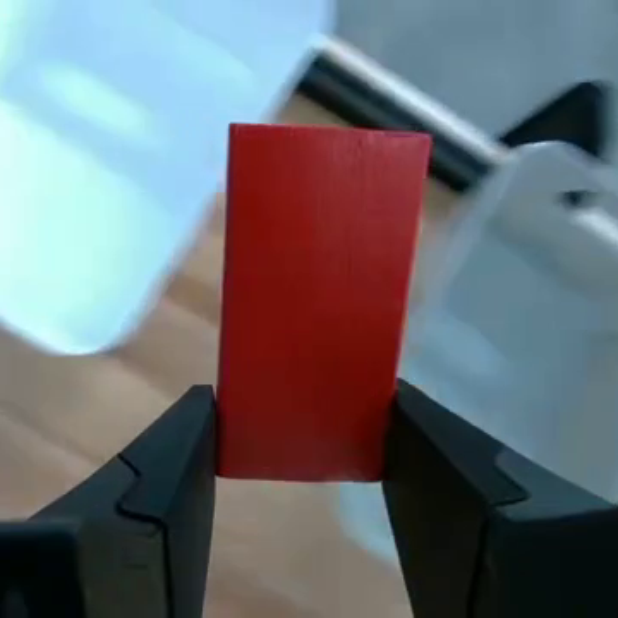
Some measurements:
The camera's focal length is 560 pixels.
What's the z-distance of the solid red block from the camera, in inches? 3in
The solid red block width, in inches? 1in
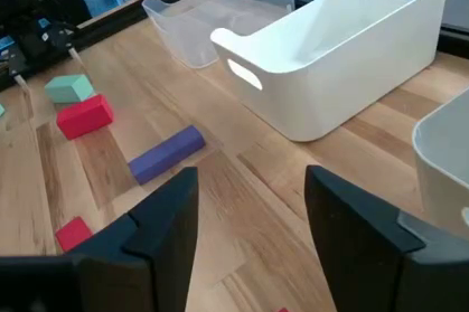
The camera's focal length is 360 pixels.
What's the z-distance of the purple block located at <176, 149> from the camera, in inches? 14in
